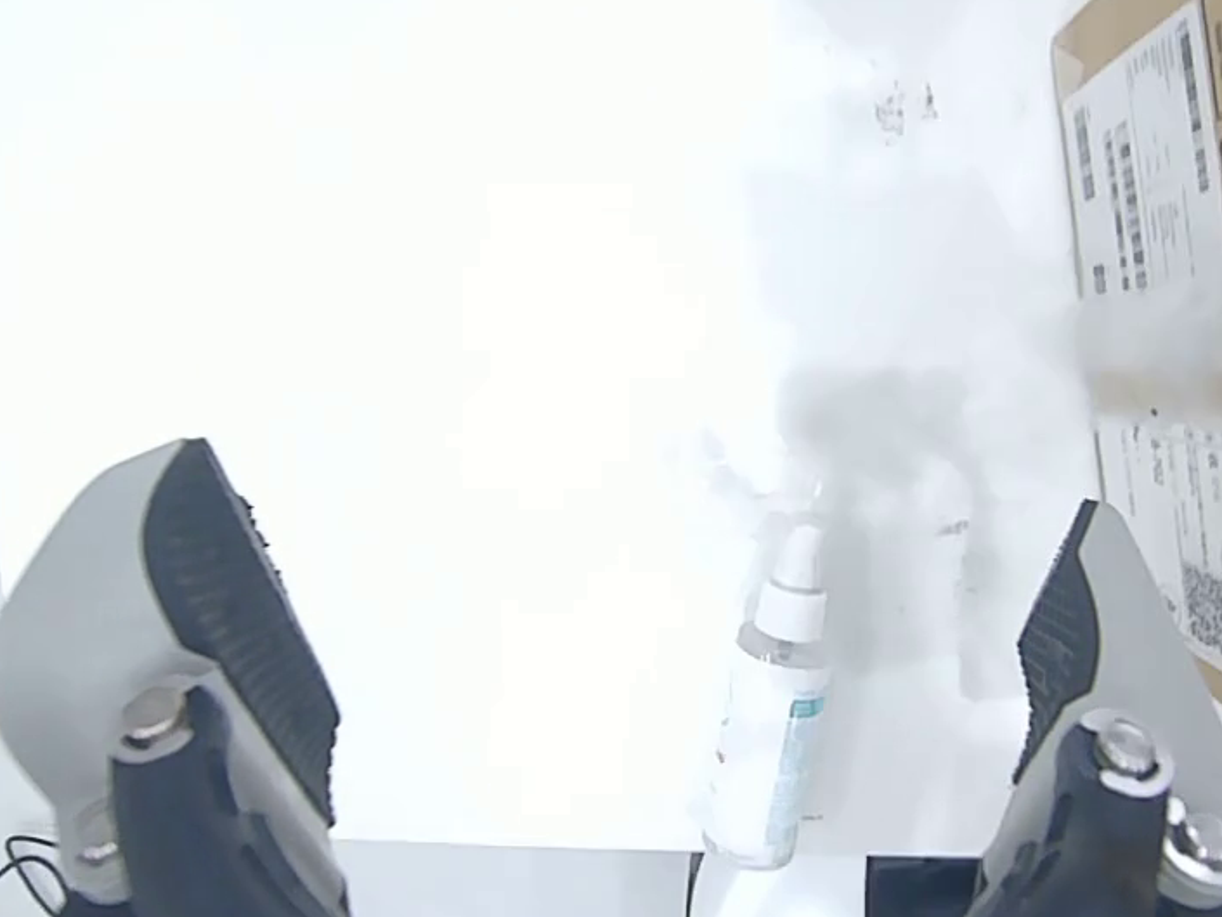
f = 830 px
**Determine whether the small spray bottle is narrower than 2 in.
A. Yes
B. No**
A

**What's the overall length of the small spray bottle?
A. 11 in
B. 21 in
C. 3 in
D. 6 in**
D

